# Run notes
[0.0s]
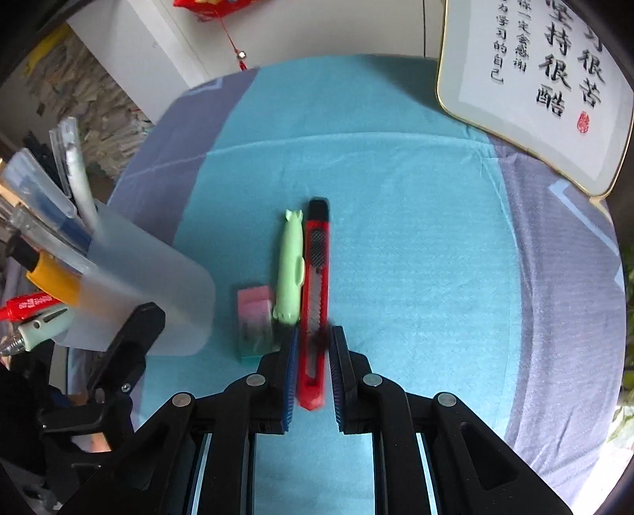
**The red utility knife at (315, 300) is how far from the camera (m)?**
Measured from the camera, the red utility knife at (315, 300) is 0.13m away.

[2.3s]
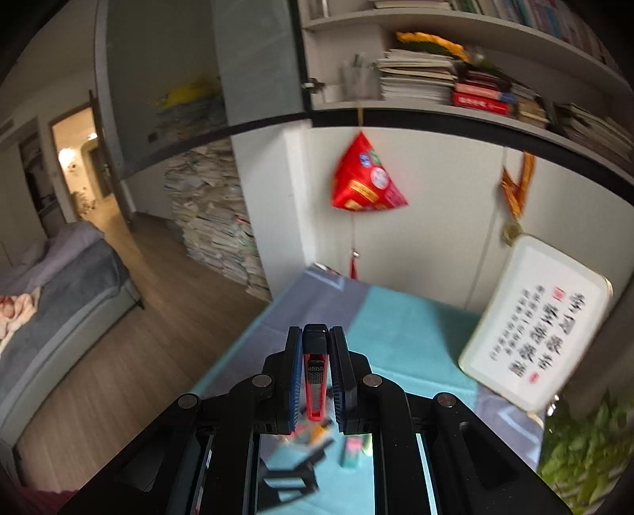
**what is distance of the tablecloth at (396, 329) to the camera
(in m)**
From where the picture was taken, the tablecloth at (396, 329) is about 0.42m away.

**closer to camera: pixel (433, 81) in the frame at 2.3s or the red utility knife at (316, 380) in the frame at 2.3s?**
Comparing pixel (433, 81) in the frame at 2.3s with the red utility knife at (316, 380) in the frame at 2.3s, the nearer to the camera is the red utility knife at (316, 380) in the frame at 2.3s.

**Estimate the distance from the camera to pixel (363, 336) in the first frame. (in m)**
Measured from the camera, pixel (363, 336) in the first frame is 0.12m away.

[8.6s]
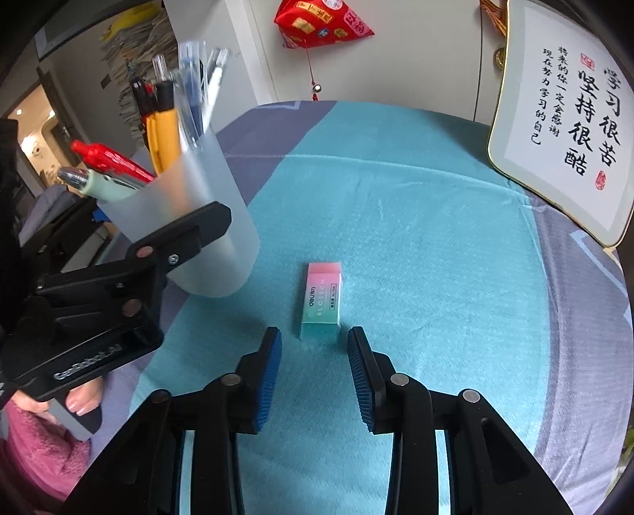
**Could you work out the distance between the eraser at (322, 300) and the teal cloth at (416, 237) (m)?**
The distance from the eraser at (322, 300) to the teal cloth at (416, 237) is 0.08m.

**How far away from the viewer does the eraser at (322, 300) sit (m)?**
The camera is separated from the eraser at (322, 300) by 0.13m.

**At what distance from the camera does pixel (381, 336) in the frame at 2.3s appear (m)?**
In camera coordinates, pixel (381, 336) in the frame at 2.3s has a depth of 0.42m.

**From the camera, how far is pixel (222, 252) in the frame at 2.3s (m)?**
The distance from the camera to pixel (222, 252) in the frame at 2.3s is 1.32m.

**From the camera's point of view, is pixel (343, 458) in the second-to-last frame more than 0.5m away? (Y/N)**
N

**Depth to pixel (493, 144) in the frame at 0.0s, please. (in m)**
The camera depth at pixel (493, 144) in the frame at 0.0s is 0.14m.

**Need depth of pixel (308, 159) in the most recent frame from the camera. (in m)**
Pixel (308, 159) in the most recent frame sits 0.23m from the camera.

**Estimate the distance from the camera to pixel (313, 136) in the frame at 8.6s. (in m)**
The photo places pixel (313, 136) in the frame at 8.6s at a depth of 0.26m.

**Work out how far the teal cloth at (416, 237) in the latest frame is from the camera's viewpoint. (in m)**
The camera depth at the teal cloth at (416, 237) in the latest frame is 0.16m.

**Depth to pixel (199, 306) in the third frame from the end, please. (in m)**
Pixel (199, 306) in the third frame from the end sits 0.13m from the camera.

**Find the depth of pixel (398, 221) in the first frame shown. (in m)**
Seen from the camera, pixel (398, 221) in the first frame shown lies at a depth of 0.14m.

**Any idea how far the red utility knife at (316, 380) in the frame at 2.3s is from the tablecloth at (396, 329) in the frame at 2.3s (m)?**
The actual distance between the red utility knife at (316, 380) in the frame at 2.3s and the tablecloth at (396, 329) in the frame at 2.3s is close to 0.34m.

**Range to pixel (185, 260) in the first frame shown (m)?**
Pixel (185, 260) in the first frame shown is at a depth of 0.14m.

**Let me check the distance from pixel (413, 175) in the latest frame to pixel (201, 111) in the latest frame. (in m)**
The real-world distance between pixel (413, 175) in the latest frame and pixel (201, 111) in the latest frame is approximately 0.17m.

